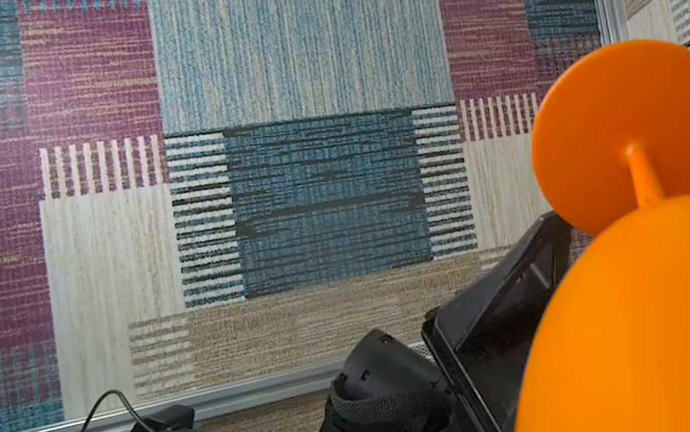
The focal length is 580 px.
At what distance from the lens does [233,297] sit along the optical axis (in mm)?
844

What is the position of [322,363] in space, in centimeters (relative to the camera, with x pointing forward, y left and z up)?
(83.8, 2.1, -18.4)

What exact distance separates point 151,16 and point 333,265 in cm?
38.7

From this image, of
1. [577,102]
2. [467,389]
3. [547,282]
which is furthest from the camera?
[467,389]

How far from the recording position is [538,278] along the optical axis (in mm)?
228

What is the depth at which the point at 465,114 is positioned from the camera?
0.87m

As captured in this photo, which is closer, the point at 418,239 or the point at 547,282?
the point at 547,282

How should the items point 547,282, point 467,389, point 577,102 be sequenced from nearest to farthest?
point 577,102 → point 547,282 → point 467,389

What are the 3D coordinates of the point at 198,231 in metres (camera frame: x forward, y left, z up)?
(0.844, 0.177, -0.015)

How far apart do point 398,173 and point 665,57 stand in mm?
699

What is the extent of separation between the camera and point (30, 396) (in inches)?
32.51

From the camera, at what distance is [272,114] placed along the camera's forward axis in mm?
856

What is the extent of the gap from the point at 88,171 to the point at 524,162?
1.899 feet

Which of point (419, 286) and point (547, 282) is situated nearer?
point (547, 282)

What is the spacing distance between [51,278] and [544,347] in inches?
32.59

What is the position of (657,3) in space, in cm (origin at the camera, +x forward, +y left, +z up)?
(76.7, -45.5, 29.6)

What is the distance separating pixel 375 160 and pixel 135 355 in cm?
37.4

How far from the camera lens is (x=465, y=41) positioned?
2.882 feet

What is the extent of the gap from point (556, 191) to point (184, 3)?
2.514 feet

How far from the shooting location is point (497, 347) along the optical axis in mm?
244

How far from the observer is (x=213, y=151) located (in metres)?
0.85

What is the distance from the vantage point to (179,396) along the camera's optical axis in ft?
2.73

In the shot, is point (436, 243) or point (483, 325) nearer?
point (483, 325)
